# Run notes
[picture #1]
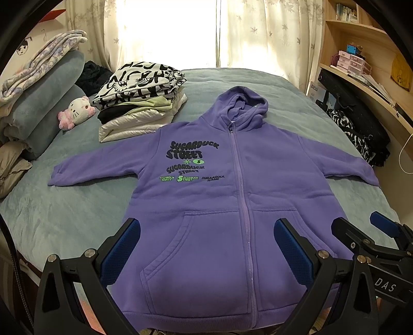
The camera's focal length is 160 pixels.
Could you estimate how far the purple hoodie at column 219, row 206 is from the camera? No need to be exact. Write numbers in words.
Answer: Thirty centimetres.
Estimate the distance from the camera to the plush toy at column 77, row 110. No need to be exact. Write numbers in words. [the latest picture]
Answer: Fifty-six centimetres.
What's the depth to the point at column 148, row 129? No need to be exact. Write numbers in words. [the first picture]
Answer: Forty-nine centimetres.
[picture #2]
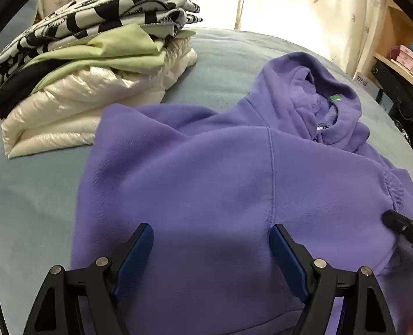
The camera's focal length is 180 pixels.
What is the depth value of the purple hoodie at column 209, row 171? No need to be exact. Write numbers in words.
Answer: Thirteen centimetres.
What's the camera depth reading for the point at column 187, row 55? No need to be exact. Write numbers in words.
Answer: Twenty-six centimetres.
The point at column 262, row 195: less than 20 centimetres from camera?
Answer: Yep.
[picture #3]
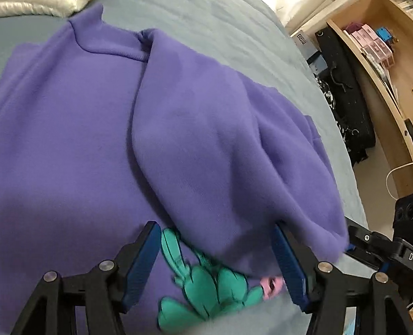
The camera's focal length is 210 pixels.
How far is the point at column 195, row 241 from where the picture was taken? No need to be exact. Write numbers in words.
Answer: Fourteen centimetres.
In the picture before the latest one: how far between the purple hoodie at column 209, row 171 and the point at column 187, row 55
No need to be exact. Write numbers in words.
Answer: Twenty-four centimetres.
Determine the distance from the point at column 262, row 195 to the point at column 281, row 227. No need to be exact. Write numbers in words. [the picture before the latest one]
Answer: Three centimetres.
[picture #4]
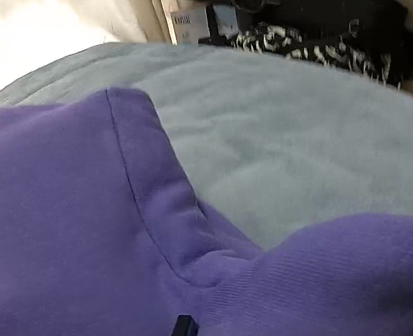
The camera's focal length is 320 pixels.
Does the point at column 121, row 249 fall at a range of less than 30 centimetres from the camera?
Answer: Yep.
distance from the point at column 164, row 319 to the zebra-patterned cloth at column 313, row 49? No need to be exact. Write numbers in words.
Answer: Seventy-four centimetres.
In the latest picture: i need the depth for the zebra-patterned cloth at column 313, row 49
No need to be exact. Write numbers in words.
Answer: Seventy-one centimetres.
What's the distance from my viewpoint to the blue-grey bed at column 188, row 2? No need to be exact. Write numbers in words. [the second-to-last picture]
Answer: Thirty-six centimetres.
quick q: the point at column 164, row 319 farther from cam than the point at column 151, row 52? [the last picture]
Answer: Nope.
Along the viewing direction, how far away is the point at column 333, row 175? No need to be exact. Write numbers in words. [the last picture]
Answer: Twenty-two centimetres.
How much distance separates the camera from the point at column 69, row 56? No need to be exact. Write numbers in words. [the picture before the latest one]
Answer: Fourteen centimetres.
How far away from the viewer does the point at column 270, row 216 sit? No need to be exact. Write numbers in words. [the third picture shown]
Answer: Twelve centimetres.
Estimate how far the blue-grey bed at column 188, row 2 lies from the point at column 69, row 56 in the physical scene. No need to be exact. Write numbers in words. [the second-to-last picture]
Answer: Thirty-six centimetres.
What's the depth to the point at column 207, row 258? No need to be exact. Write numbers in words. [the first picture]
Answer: Twenty-two centimetres.
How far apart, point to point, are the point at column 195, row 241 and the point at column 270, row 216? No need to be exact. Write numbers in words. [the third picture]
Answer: Five centimetres.
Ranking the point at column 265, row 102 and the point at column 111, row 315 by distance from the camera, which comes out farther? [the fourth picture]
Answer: The point at column 265, row 102.
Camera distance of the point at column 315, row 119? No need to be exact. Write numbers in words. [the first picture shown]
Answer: Fifty-eight centimetres.
